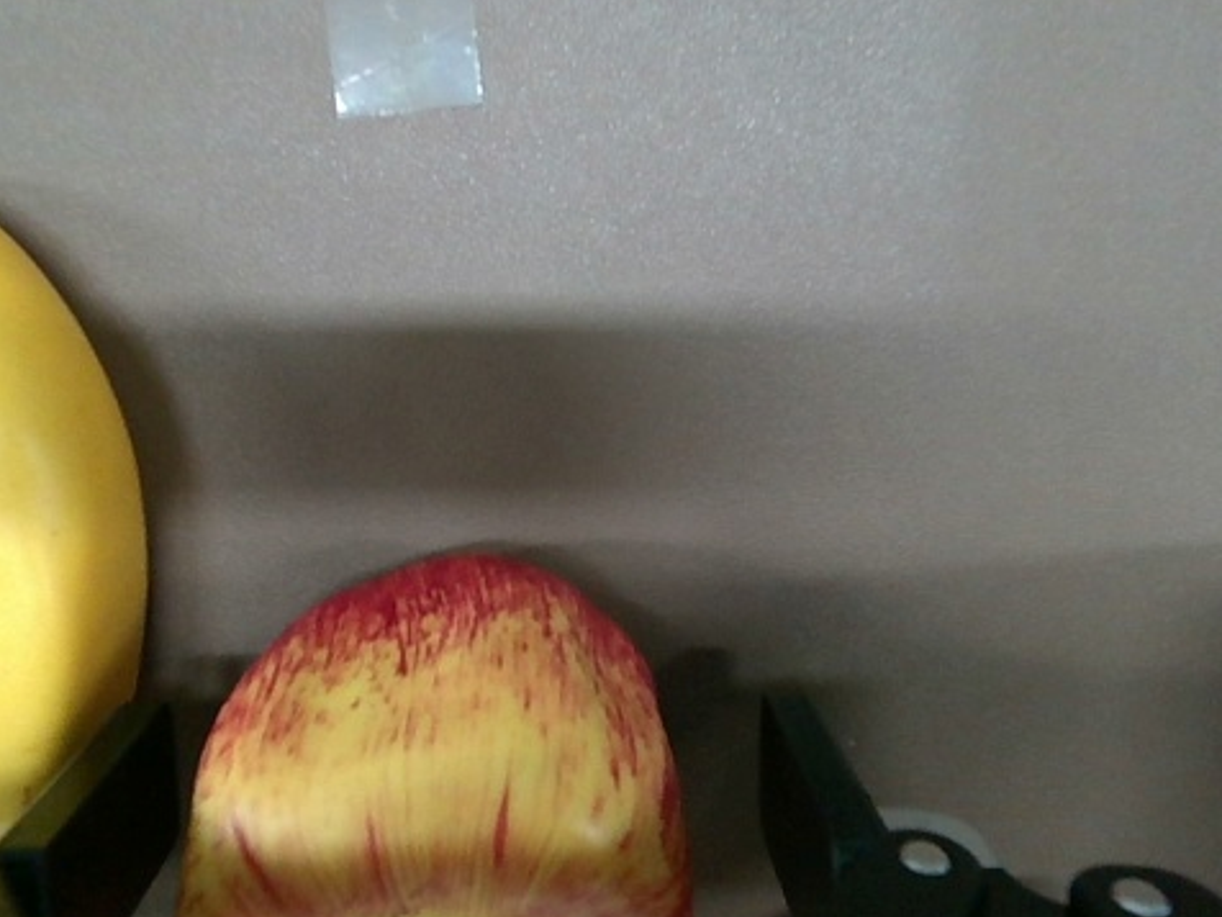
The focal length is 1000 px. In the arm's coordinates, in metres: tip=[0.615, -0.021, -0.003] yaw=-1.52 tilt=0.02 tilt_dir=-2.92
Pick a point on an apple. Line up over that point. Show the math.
Apple: at (442, 756)
Going straight down, the gripper lands at: (474, 721)
Gap right in the picture ≈ 0.000 m
Gap up in the picture ≈ 0.022 m (measured in the arm's xy plane; from this camera angle, the point appears below the landing spot)
Picture right, in the arm's axes = (cos(yaw), sin(yaw)) = (cos(-1.52), sin(-1.52)) = (0.051, -0.999)
Picture up, in the arm's axes = (-sin(yaw), cos(yaw)) = (0.999, 0.051)
Move = gap right * picture right + gap up * picture up = 0.000 * (0.051, -0.999) + 0.022 * (0.999, 0.051) = (0.022, 0.001) m
Target = tip + move = (0.615, -0.021) + (0.022, 0.001) = (0.637, -0.020) m
Length of the move = sqrt(0.022^2 + 0.001^2) = 0.022 m
Lined up already (within 0.02 m)? 0.022 >= 0.02, so no
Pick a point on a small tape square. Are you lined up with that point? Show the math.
Small tape square: at (404, 19)
Going straight down, the gripper lands at: (474, 721)
Gap right in the picture ≈ -0.008 m
Gap up in the picture ≈ 0.115 m
Picture right, in the arm's axes = (cos(yaw), sin(yaw)) = (cos(-1.52), sin(-1.52)) = (0.051, -0.999)
Picture up, in the arm's axes = (-sin(yaw), cos(yaw)) = (0.999, 0.051)
Move = gap right * picture right + gap up * picture up = -0.008 * (0.051, -0.999) + 0.115 * (0.999, 0.051) = (0.114, 0.014) m
Target = tip + move = (0.615, -0.021) + (0.114, 0.014) = (0.729, -0.007) m
Length of the move = sqrt(0.114^2 + 0.014^2) = 0.115 m
Lined up (within 0.02 m)? 0.115 >= 0.02, so no
